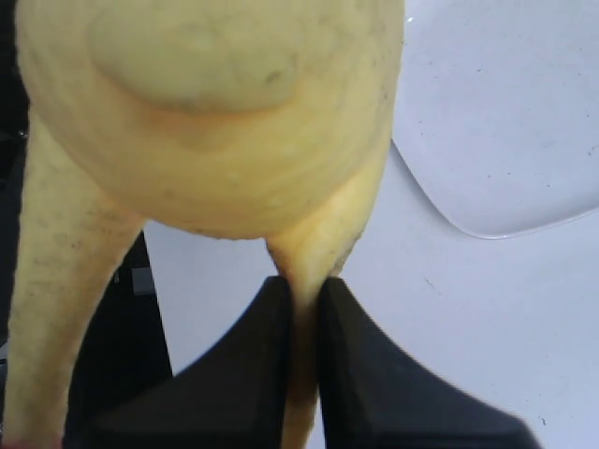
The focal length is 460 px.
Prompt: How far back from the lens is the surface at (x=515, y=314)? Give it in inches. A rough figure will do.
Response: 13 in

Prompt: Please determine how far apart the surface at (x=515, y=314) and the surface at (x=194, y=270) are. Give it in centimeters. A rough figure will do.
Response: 25 cm

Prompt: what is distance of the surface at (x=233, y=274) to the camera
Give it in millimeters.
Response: 382 mm

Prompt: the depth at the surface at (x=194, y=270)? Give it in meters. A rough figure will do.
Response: 0.39 m

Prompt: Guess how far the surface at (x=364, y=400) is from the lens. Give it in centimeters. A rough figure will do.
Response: 6 cm

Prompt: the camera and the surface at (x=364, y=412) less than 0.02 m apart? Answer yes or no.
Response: No

